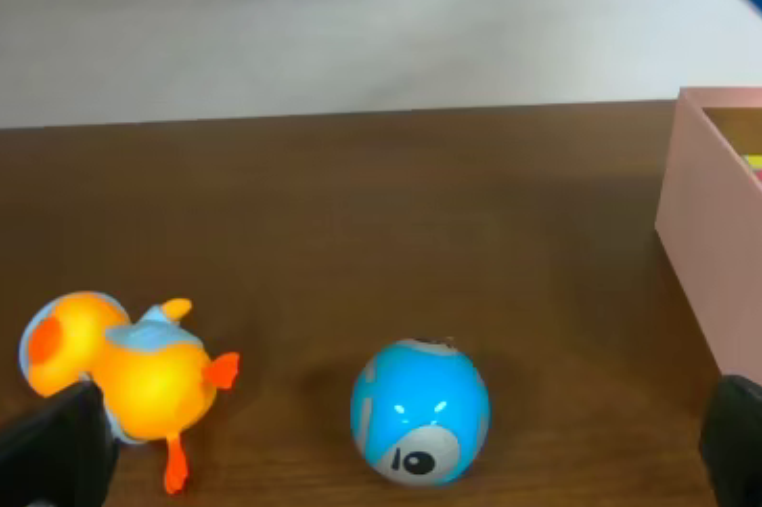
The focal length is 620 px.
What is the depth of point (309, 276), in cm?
40.0
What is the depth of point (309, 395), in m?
0.315
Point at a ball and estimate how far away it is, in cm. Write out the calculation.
Location: (418, 391)
Edge pixels: (420, 339), (420, 484)
Span in pixels = 484 - 339 = 145 px
Real span ≈ 5.7 cm
Distance = focal length * real span / span in pixels = 620 * 5.7 / 145 = 24.4 cm
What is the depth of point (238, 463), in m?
0.282
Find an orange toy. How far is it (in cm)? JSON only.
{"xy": [150, 366], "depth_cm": 27.1}
